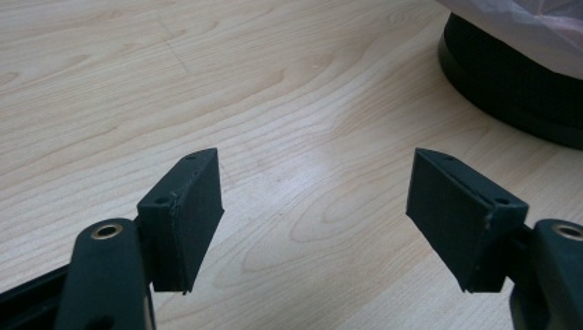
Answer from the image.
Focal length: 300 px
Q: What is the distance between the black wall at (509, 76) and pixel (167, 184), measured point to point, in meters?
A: Estimated: 0.240 m.
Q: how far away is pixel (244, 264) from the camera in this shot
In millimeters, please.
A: I'd say 150 mm.
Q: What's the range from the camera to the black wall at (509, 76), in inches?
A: Roughly 8.3 in from the viewpoint.
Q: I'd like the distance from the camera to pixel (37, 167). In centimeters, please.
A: Depth: 17.6 cm.
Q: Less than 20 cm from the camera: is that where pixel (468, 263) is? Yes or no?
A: Yes
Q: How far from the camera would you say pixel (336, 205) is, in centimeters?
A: 17.4 cm, roughly.
